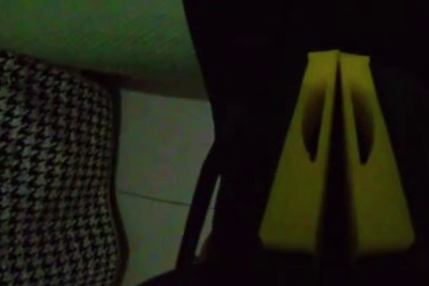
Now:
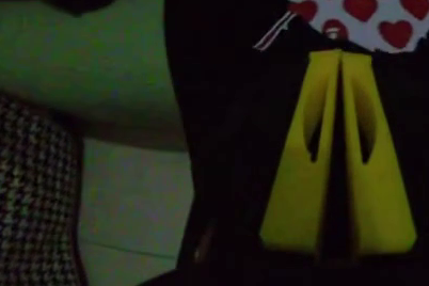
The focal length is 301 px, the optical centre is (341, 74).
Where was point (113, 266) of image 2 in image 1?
[150, 216]
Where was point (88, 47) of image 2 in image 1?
[100, 0]
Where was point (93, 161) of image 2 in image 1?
[129, 112]
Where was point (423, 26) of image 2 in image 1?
out of view
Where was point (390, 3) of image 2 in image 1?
out of view
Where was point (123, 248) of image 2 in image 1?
[160, 197]
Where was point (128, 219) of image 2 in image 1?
[165, 168]
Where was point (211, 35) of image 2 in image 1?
out of view
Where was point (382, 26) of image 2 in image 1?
out of view
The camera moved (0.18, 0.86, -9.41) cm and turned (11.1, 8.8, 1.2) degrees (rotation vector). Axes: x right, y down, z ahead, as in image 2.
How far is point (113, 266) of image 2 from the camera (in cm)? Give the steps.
Match in image 1: (150, 216)
Lens distortion: too large to triangulate
Estimated depth ≈ 87.8 cm
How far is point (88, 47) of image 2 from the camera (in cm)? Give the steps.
Match in image 1: (100, 0)
Lens distortion: too large to triangulate
Estimated depth ≈ 48.0 cm
